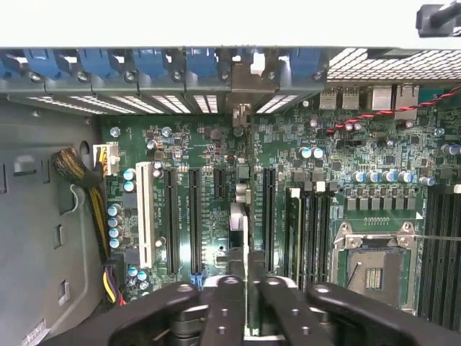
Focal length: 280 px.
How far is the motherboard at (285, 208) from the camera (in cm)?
23.9
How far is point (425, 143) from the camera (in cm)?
23.9
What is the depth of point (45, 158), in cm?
16.8
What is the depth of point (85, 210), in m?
0.214
